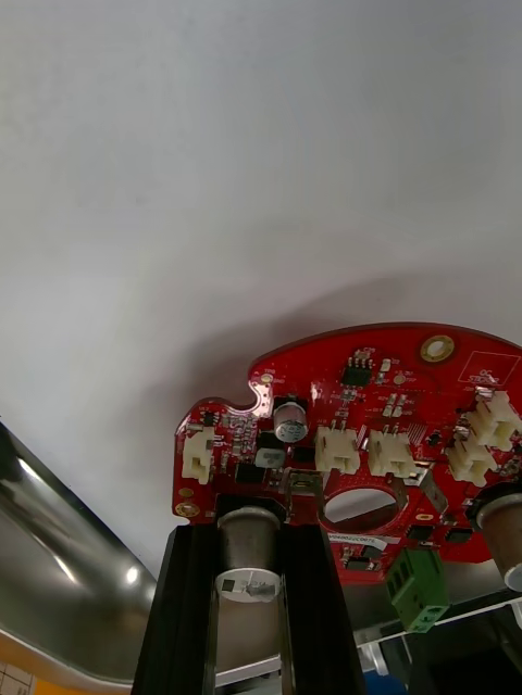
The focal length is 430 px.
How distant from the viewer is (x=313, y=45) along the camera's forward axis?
0.066 meters

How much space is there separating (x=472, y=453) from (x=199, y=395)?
0.063 metres

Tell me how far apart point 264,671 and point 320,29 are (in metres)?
0.173

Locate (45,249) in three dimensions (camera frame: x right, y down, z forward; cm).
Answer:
(-3.8, -1.6, 7.9)

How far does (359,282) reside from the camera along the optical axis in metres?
0.093

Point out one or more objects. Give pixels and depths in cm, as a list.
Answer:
- circuit board [370,429]: 9.5 cm

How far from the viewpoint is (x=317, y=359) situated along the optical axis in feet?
0.283

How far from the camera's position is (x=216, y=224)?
0.265 ft

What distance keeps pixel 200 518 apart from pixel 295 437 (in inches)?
1.46

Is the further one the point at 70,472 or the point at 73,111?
the point at 70,472

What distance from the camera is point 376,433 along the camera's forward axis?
9.5 cm

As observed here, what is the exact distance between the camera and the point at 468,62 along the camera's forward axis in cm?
7.1

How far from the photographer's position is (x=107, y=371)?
0.318ft

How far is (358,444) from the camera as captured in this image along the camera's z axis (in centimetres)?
9.8

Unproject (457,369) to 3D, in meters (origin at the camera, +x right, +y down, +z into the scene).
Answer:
(0.042, 0.007, 0.087)

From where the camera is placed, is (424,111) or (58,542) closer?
(424,111)

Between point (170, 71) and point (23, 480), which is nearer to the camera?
point (170, 71)

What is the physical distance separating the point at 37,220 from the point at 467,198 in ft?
0.269
